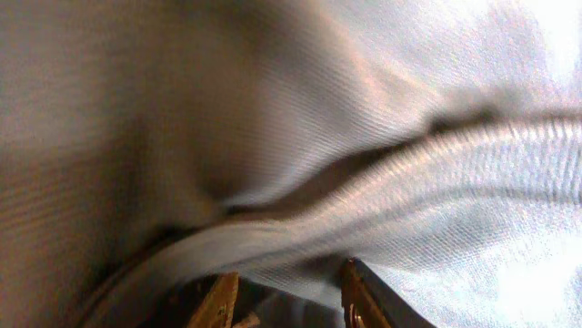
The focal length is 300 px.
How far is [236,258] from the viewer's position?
0.088 m

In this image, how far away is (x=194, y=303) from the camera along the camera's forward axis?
0.062m

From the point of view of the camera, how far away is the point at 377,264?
0.102 meters

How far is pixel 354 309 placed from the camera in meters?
0.082

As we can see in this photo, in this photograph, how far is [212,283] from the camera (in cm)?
7.3

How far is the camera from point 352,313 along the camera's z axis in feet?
0.275

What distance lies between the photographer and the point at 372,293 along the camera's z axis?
68mm

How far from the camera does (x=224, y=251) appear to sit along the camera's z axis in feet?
0.282

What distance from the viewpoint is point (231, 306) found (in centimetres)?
9.1
